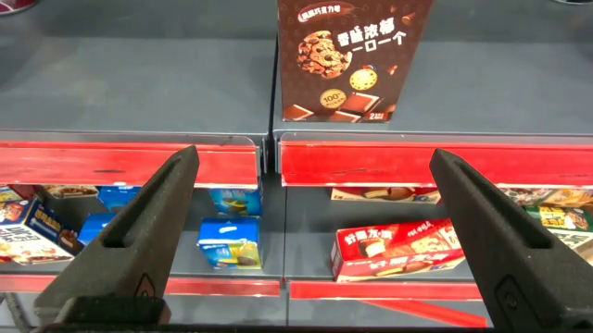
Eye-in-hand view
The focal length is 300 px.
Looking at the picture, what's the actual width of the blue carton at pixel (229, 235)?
9.6cm
